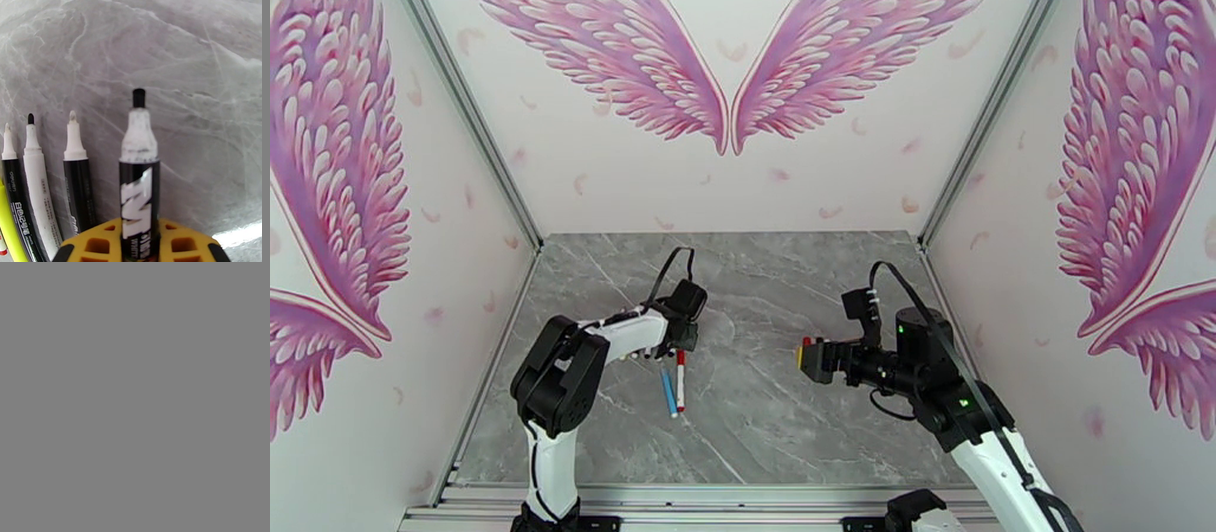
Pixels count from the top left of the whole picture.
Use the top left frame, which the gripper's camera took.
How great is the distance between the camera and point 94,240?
6.7 centimetres

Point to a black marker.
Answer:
(140, 185)

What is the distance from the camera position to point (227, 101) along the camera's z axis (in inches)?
3.38

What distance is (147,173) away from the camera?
5.8 centimetres

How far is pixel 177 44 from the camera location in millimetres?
93

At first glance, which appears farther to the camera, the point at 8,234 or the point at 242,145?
the point at 8,234

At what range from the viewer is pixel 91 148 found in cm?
10.2

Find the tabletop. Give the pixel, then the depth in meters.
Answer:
(233, 107), 0.085 meters

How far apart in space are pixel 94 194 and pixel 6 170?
0.070m

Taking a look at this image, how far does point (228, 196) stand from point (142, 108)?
0.069 metres

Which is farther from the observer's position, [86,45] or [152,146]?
[86,45]

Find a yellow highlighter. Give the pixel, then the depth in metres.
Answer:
[0, 202], 0.109 metres

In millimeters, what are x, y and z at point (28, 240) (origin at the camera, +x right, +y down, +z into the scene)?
(-80, 82, 100)

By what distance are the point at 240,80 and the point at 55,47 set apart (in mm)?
125

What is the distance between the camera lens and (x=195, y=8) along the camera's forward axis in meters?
0.091

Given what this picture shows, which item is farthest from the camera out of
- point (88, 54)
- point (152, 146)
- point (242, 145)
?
point (88, 54)

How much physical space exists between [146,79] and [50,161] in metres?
0.078

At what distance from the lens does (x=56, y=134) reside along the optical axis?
0.108 m

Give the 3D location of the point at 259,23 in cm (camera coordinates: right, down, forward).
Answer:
(8.6, -7.5, 8.0)

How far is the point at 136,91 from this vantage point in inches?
2.45
